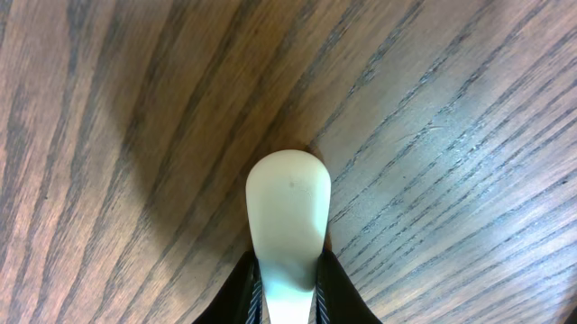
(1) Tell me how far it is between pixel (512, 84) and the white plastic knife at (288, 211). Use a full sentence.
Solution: The distance from pixel (512, 84) to the white plastic knife at (288, 211) is 6.2 cm.
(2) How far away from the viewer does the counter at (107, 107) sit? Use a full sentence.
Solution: The estimated depth of the counter at (107, 107) from the camera is 7.2 cm.
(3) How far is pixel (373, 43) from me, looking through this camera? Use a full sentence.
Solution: From the viewpoint of this photo, pixel (373, 43) is 6.4 cm away.
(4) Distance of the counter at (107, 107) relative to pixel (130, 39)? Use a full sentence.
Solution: The vector from pixel (130, 39) to the counter at (107, 107) has a length of 1.9 cm.
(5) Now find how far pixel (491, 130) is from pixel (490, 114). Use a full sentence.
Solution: Between pixel (490, 114) and pixel (491, 130), the distance is 0.4 cm.
